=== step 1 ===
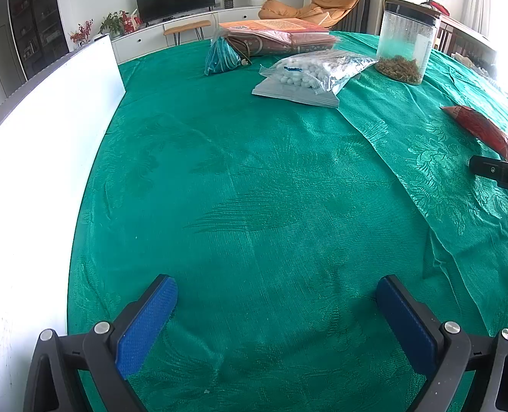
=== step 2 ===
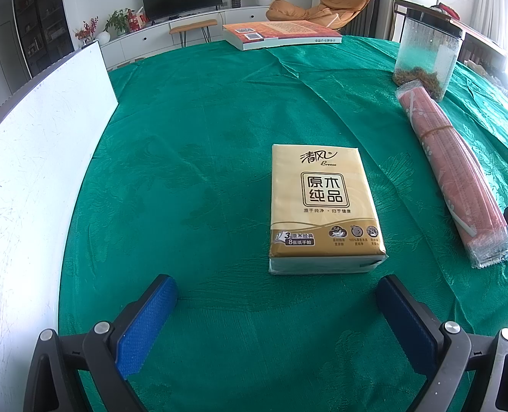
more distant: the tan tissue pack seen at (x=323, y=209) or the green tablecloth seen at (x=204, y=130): green tablecloth
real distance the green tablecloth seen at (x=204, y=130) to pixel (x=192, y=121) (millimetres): 22
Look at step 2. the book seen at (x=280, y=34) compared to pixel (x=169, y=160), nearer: pixel (x=169, y=160)
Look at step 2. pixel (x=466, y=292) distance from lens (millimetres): 89
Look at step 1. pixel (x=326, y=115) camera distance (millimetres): 196
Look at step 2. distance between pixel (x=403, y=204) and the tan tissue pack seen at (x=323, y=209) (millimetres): 70
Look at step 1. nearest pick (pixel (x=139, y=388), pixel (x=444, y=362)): pixel (x=444, y=362)
